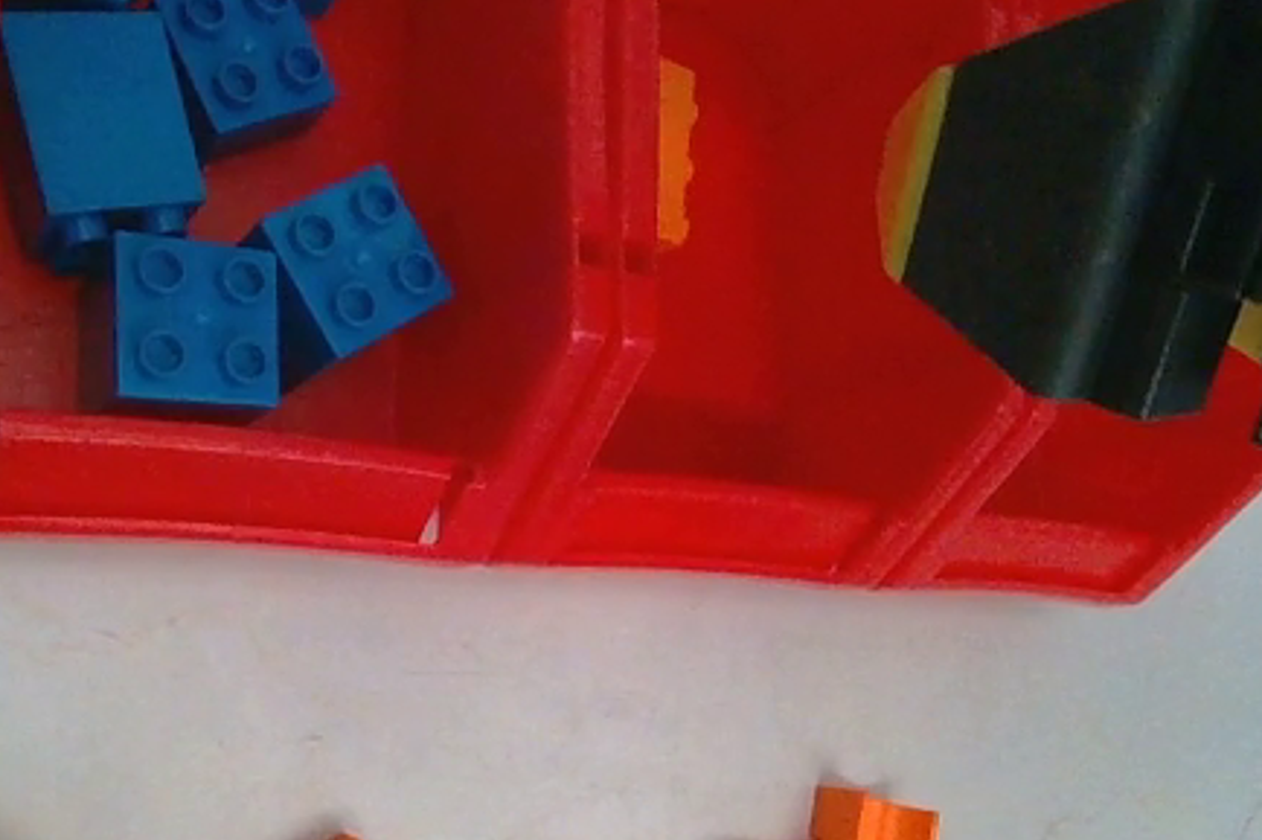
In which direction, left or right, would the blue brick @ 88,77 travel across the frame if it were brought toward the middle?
Right

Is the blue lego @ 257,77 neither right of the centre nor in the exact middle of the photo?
Yes

